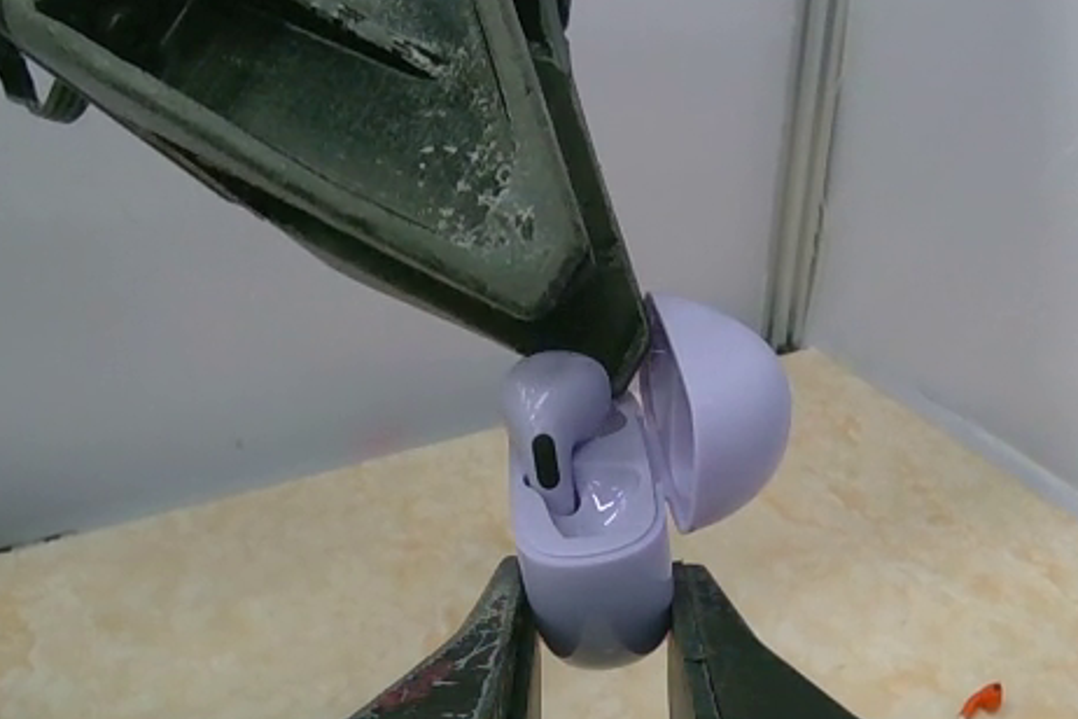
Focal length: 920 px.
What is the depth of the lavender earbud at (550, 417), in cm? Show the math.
Physical span ≈ 1.9 cm
Endpoints: (527, 482), (575, 353)
Apparent span = √((575 − 527)² + (482 − 353)²) = 138 px
Depth = focal length × physical span / apparent span = 920 × 1.9 / 138 = 12.7 cm
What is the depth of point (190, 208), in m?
0.621
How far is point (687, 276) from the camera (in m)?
0.856
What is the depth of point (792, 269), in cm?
88.9
